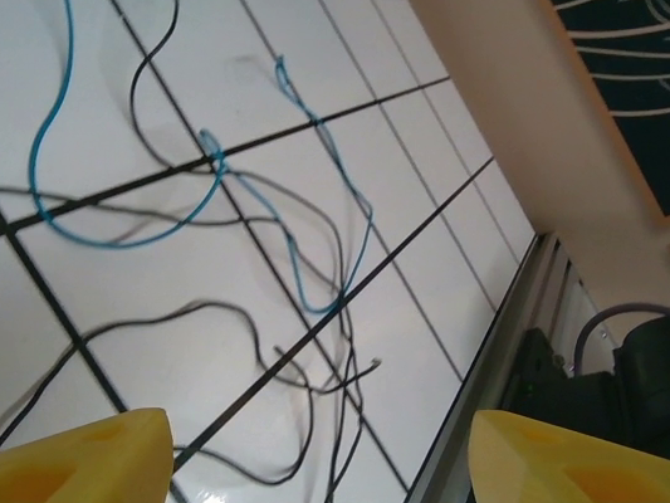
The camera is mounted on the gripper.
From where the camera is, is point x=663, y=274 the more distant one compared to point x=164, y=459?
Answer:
yes
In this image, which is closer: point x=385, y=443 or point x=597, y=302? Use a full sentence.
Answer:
Between point x=385, y=443 and point x=597, y=302, the one closer to the camera is point x=385, y=443.
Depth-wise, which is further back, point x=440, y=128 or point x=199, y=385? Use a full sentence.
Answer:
In terms of distance to the camera, between point x=440, y=128 and point x=199, y=385 the larger belongs to point x=440, y=128.
